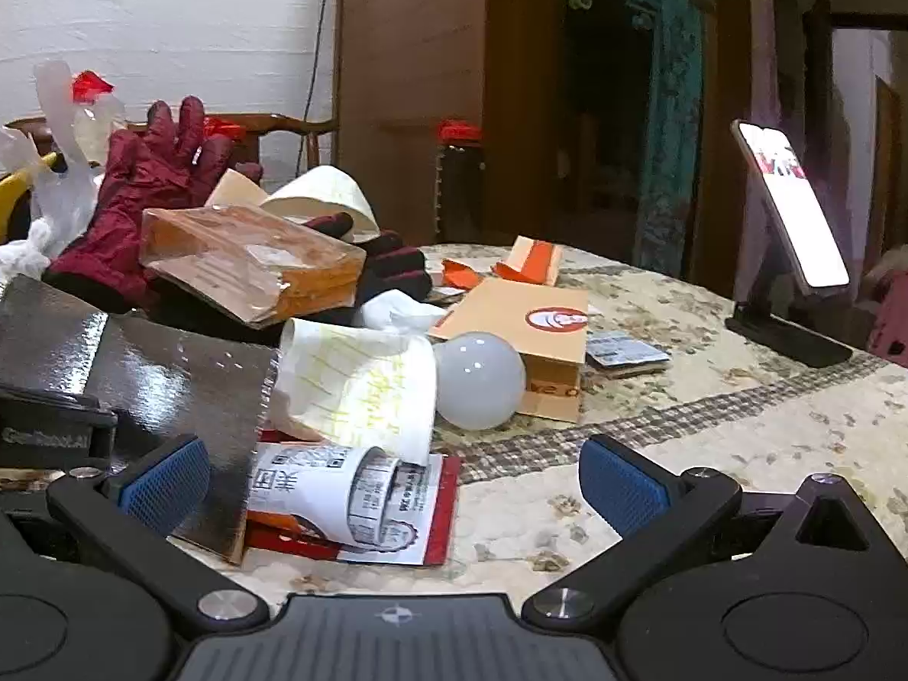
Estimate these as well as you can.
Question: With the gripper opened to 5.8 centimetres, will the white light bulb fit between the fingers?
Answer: yes

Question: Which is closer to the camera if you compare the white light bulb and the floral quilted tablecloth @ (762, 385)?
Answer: the white light bulb

